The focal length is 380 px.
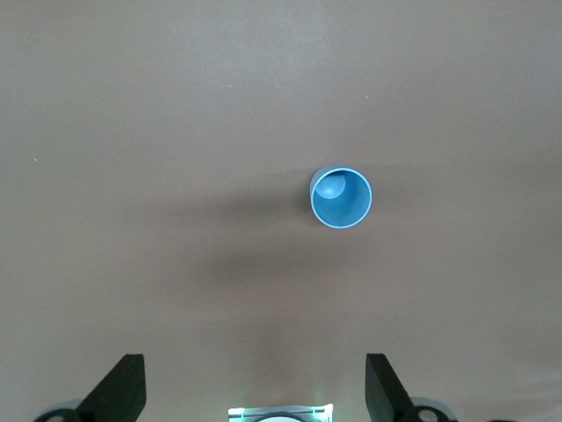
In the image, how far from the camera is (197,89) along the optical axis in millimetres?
530

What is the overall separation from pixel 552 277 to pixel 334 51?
52.5 cm

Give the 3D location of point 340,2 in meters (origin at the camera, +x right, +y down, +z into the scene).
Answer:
(0.079, -0.279, 0.505)

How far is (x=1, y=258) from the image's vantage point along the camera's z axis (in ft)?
1.941

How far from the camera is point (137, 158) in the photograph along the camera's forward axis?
55.4 centimetres

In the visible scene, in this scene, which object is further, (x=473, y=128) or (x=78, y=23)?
(x=473, y=128)

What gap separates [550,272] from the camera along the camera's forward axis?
2.062ft

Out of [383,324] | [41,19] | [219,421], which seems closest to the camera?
[41,19]

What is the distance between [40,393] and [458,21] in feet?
3.002

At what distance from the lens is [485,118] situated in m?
0.553

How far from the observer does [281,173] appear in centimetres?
56.8

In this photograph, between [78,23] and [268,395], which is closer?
[78,23]

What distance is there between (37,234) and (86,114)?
0.209m

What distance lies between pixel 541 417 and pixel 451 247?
428 mm

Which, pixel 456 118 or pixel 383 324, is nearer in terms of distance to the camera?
pixel 456 118

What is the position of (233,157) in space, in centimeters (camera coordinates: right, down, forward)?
(-7.1, -7.9, 55.9)

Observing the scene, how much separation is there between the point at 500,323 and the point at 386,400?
66.1cm

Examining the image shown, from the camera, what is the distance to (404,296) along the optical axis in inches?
24.92

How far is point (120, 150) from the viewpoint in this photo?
0.550 metres

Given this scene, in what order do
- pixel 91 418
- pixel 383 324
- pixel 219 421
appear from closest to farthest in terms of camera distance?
pixel 91 418 < pixel 383 324 < pixel 219 421

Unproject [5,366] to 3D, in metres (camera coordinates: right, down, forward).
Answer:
(-0.487, 0.275, 0.647)

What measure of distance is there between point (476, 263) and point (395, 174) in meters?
0.213

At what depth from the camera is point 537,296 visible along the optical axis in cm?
64.1
